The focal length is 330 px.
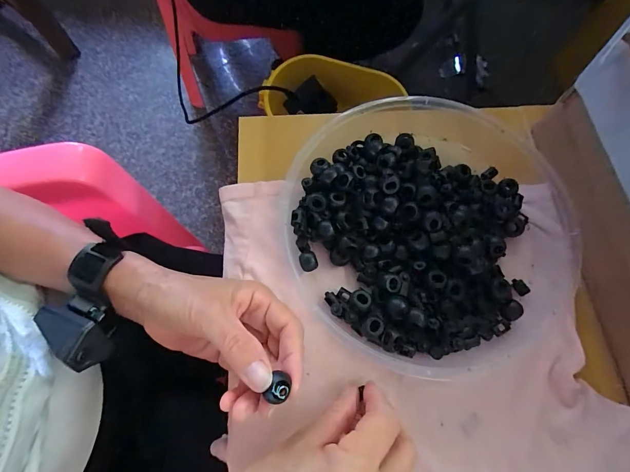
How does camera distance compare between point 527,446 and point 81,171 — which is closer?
point 527,446

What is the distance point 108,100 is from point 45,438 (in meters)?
0.97

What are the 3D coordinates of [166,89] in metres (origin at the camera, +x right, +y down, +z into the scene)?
(-0.437, -0.433, 0.960)

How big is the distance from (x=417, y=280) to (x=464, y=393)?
9.2 centimetres

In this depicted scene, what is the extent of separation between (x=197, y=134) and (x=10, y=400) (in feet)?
2.78

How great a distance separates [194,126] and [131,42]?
1.253 feet

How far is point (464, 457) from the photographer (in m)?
0.24

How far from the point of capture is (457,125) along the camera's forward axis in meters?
0.31

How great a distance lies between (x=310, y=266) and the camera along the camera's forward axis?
0.888 feet

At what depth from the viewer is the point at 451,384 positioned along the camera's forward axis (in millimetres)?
253

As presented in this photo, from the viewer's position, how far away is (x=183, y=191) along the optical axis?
879 millimetres

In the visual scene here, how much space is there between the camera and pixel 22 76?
95.5 cm

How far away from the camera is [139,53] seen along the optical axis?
1.00 meters

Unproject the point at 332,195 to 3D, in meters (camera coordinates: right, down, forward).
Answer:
(0.015, -0.036, 0.284)

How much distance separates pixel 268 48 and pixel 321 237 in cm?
93.9

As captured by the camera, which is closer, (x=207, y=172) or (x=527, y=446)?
(x=527, y=446)

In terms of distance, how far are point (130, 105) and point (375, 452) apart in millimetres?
1090

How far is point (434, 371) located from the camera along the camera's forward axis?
25.6cm

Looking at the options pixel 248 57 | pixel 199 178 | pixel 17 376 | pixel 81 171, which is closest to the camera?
pixel 17 376

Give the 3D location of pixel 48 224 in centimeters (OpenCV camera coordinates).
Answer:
(-22.6, -0.9, 27.6)

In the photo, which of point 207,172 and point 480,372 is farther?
point 207,172

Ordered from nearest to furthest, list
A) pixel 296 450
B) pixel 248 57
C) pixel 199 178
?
pixel 296 450 → pixel 199 178 → pixel 248 57

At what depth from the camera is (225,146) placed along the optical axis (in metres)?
0.95
